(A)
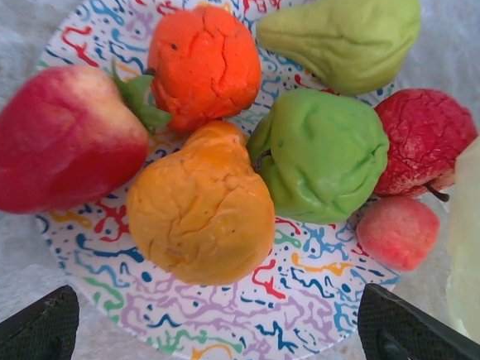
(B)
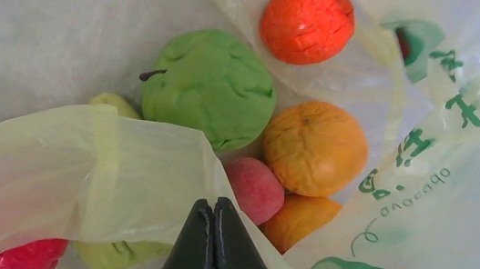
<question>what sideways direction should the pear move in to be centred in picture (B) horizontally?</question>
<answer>right</answer>
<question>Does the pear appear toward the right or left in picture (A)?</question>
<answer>right</answer>
